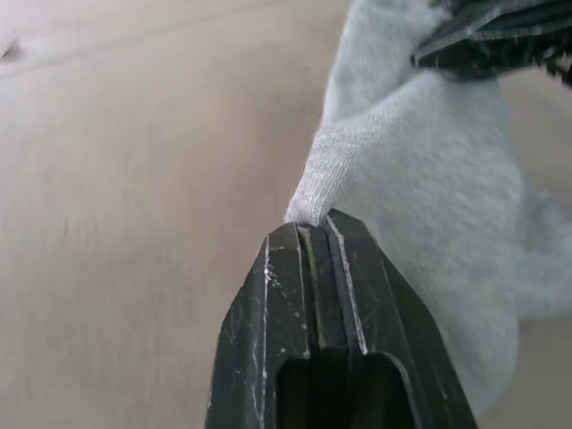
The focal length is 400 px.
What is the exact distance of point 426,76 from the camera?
0.149 meters

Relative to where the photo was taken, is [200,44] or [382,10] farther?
[200,44]

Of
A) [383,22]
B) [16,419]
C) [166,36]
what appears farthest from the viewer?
[166,36]

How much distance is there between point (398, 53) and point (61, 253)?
0.140 metres

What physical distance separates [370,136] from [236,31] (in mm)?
157

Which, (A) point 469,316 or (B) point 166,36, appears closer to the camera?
(A) point 469,316

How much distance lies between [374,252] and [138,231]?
10.4 centimetres

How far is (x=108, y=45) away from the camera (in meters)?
0.196

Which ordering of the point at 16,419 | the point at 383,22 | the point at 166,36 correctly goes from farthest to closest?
the point at 166,36
the point at 383,22
the point at 16,419

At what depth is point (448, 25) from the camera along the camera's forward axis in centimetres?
15.0

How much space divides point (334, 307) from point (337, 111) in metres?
0.080

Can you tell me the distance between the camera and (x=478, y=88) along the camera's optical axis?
157 millimetres

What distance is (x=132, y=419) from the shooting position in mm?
115

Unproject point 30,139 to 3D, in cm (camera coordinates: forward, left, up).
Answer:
(15.4, 10.2, 3.0)

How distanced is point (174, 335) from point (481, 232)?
0.351 feet

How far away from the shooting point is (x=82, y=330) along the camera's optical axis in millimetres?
124

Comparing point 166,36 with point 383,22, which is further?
point 166,36

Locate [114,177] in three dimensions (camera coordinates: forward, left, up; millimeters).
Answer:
(156, 68, 15)

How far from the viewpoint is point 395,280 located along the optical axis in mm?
67

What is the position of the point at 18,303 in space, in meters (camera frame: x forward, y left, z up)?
(0.122, 0.084, -0.028)

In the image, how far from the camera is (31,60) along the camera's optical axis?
177mm

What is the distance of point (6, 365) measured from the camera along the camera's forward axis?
0.368 feet

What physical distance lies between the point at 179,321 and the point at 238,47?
0.161 m
